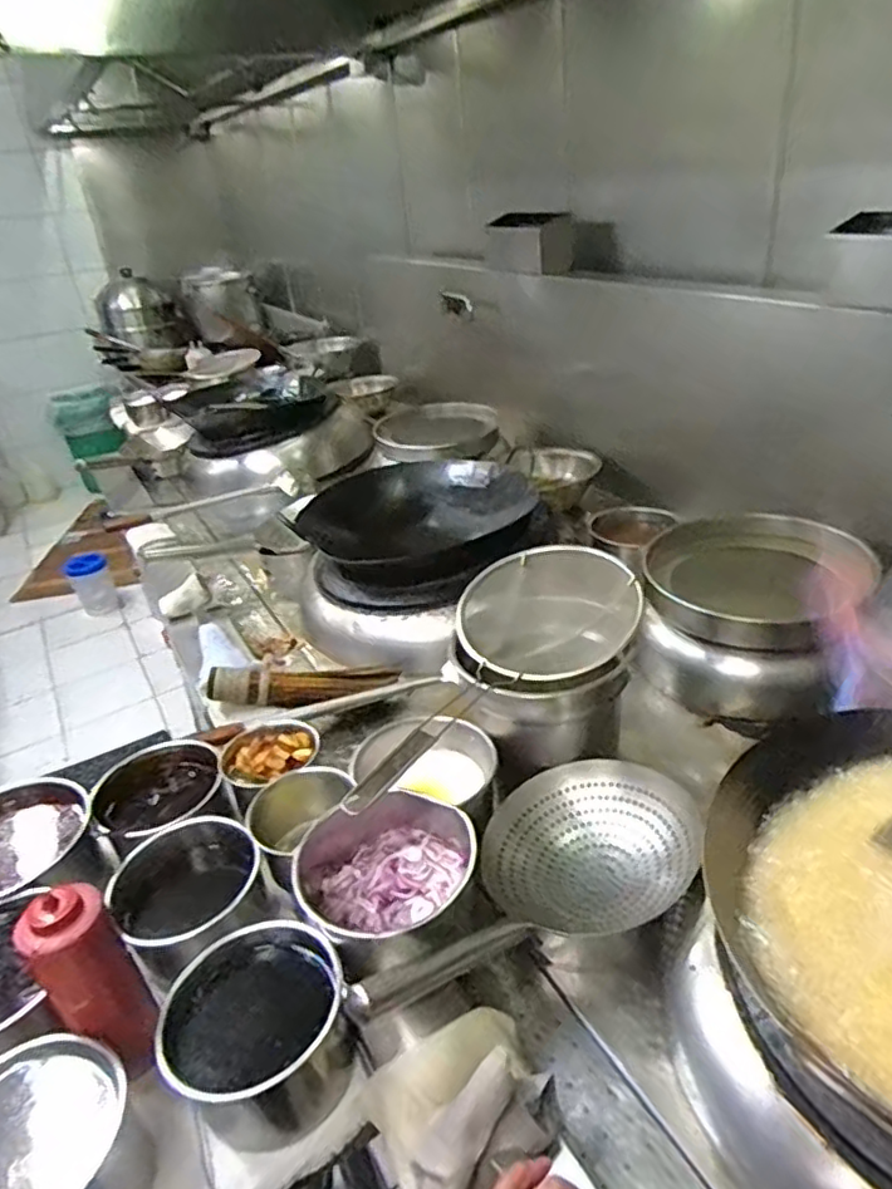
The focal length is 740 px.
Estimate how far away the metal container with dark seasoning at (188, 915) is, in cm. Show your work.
Edge pixels: (124, 941), (259, 845)
Actual span ≈ 18.3 cm
Apparent span = sqrt((259 - 124)^2 + (941 - 845)^2) = 166 px
Distance = focal length * actual span / apparent span = 740 * 18.3 / 166 = 81.6 cm
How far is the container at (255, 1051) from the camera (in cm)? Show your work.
Edge pixels: (264, 921), (264, 1153)
Actual span ≈ 21.5 cm
Apparent span = 1153 - 921 = 232 px
Distance = focal length * actual span / apparent span = 740 * 21.5 / 232 = 68.6 cm
